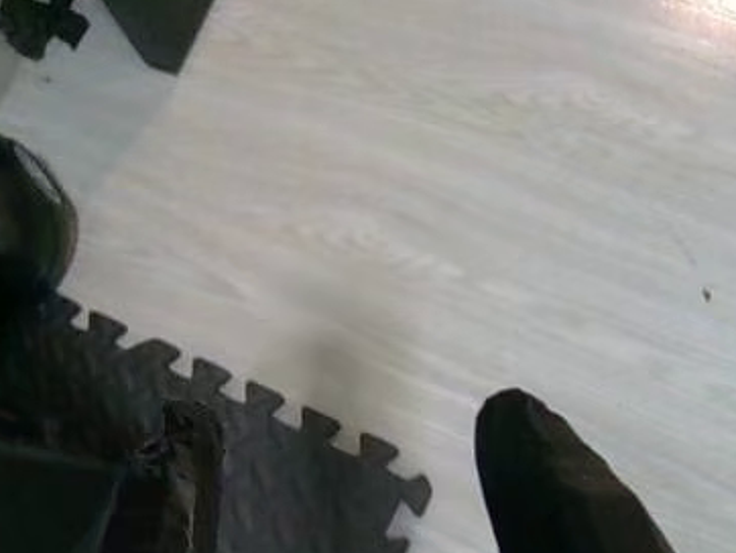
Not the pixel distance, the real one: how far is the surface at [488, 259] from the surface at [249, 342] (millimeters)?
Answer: 222 mm.
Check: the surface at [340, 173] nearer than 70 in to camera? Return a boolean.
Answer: True
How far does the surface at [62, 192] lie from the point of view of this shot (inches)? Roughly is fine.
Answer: 33 in.
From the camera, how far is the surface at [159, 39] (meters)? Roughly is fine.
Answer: 0.84 m.
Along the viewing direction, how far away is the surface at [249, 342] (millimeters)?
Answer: 748 mm.
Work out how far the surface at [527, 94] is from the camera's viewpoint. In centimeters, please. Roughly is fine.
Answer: 74 cm.
